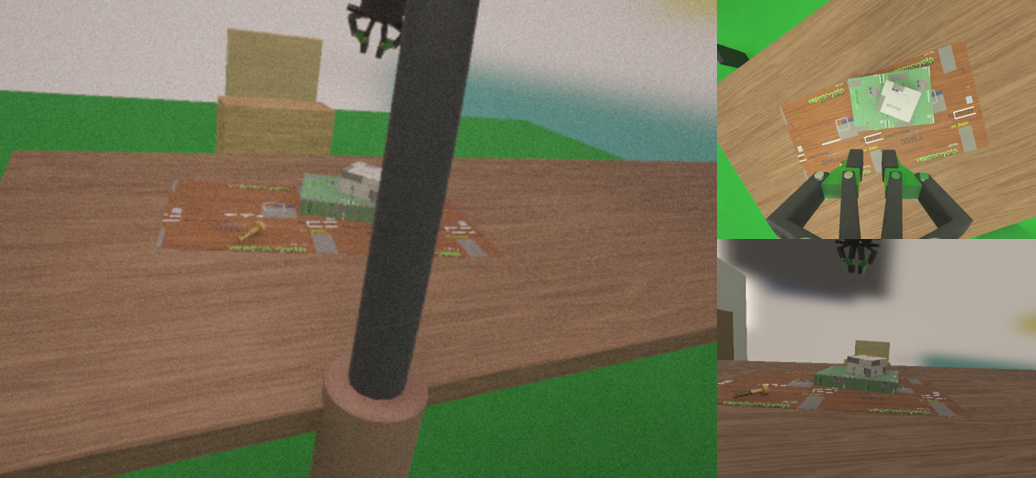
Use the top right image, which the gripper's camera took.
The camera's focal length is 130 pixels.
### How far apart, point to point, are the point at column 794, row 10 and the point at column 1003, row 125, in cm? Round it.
About 159 centimeters

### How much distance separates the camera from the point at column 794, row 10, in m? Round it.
About 1.13 meters

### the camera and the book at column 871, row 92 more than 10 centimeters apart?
Yes

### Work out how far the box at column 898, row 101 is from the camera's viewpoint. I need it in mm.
About 262 millimeters

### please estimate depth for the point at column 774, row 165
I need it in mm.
About 388 millimeters

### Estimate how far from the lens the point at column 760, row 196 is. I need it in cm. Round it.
About 41 centimeters

